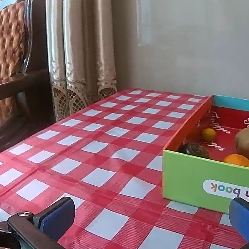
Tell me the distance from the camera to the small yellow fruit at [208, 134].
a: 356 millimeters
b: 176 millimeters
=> a
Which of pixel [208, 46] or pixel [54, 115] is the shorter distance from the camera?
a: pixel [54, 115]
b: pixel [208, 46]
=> b
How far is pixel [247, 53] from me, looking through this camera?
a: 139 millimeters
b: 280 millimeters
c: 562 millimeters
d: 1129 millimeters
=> c
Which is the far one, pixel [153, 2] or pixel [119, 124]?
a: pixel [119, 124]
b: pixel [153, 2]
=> b
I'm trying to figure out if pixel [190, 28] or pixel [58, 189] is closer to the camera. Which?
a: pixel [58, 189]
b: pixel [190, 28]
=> a
